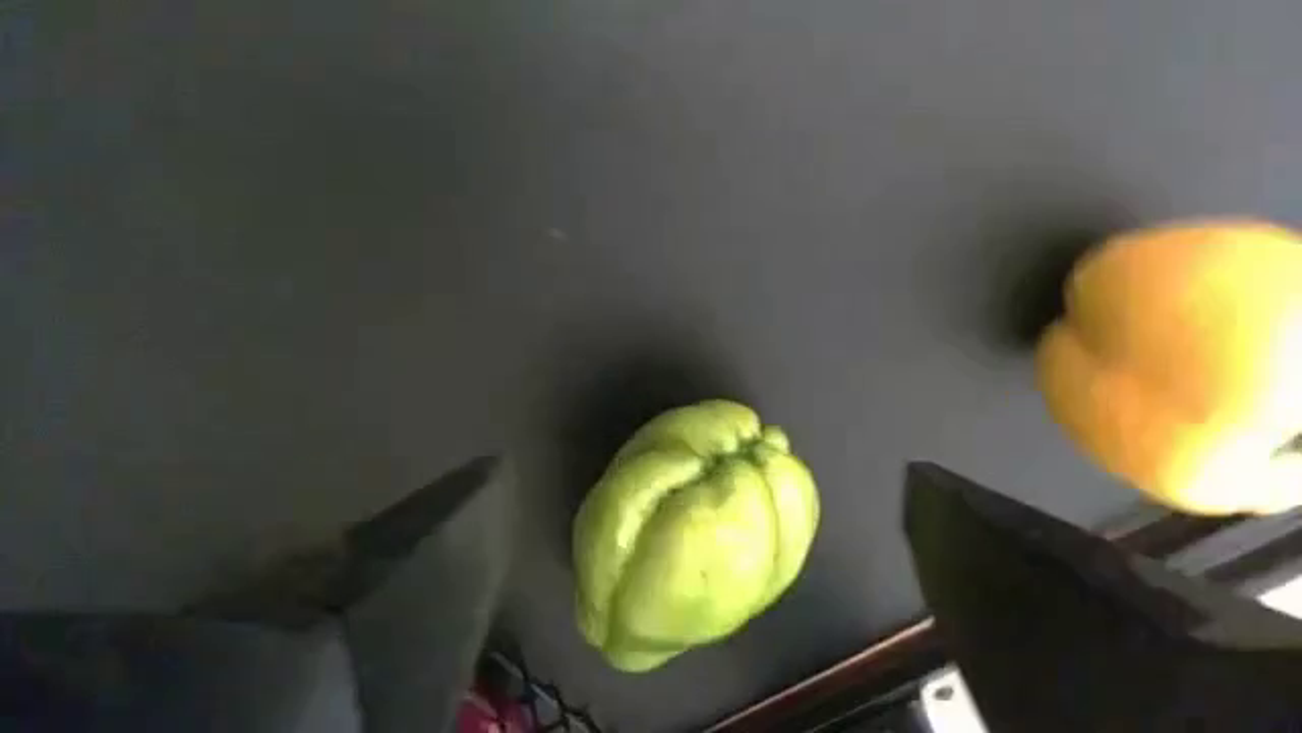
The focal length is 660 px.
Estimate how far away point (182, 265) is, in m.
0.161
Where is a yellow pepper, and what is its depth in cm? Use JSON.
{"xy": [1193, 365], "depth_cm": 16.6}
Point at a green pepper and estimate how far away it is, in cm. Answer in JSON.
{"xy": [694, 532], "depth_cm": 14.4}
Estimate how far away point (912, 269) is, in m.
0.204
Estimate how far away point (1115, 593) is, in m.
0.065
